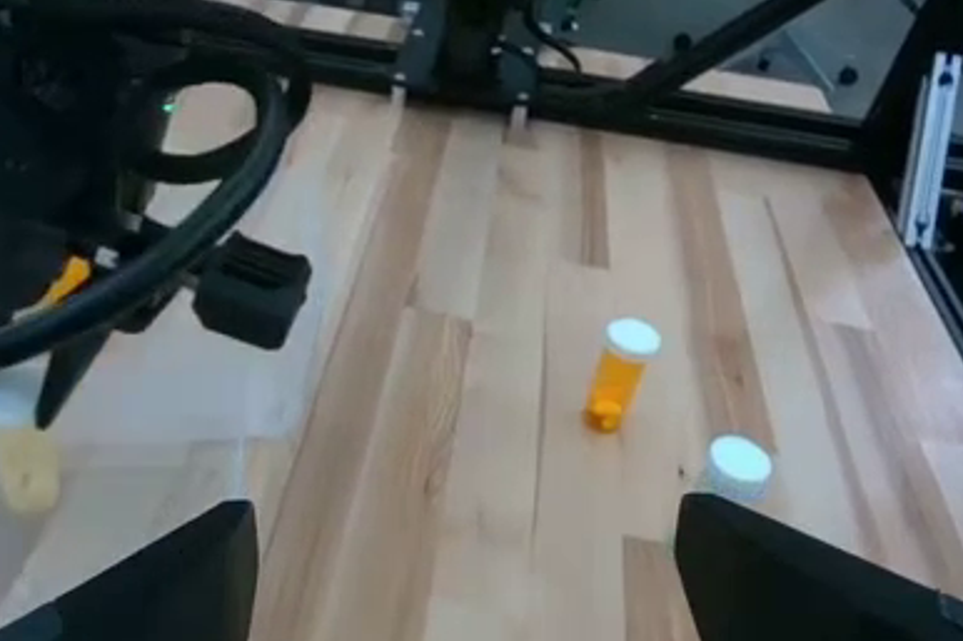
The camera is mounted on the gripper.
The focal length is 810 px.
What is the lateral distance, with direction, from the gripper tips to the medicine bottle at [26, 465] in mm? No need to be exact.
Left 188mm.
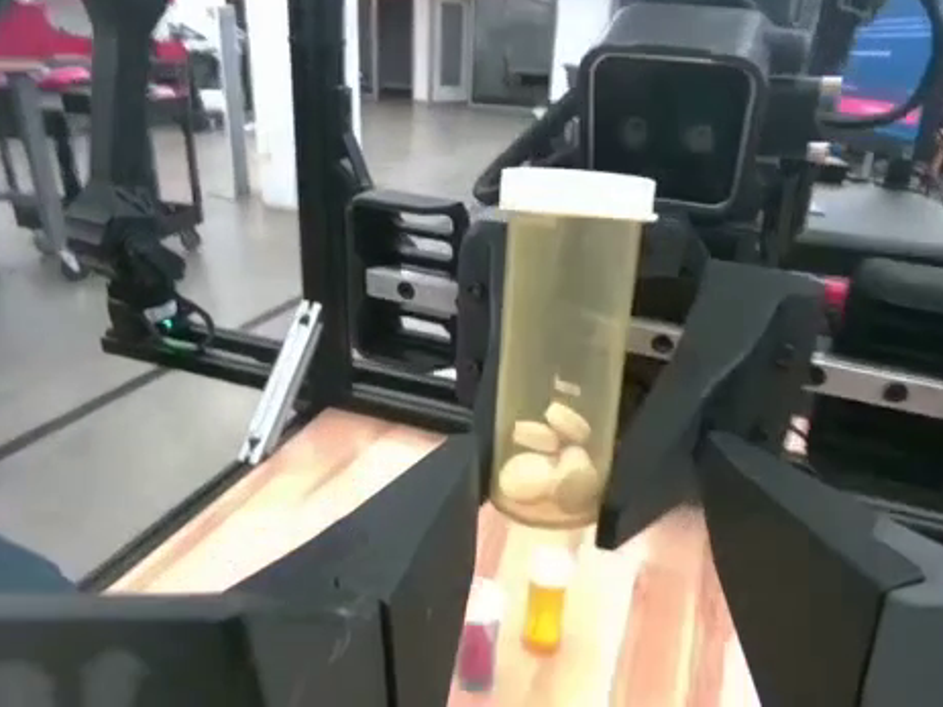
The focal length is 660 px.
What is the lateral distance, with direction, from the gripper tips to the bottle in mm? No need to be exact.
Left 2mm.
